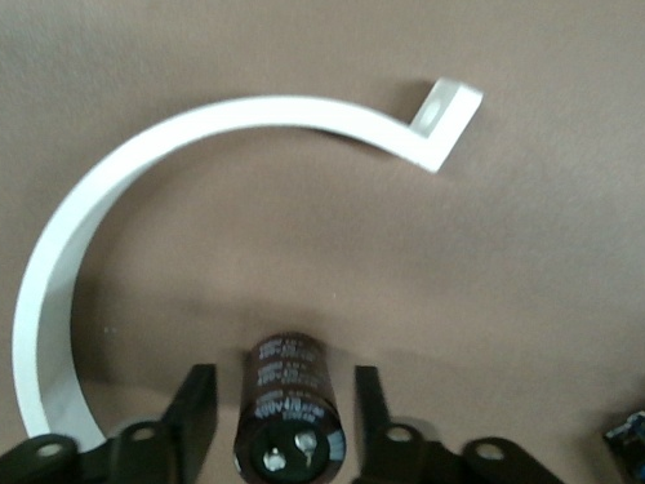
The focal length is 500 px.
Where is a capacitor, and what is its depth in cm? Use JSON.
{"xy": [292, 411], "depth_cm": 12.6}
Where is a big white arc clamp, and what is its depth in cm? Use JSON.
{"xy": [92, 204], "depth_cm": 13.3}
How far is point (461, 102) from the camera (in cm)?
12.6
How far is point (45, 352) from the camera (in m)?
0.146
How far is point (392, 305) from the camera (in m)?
0.172
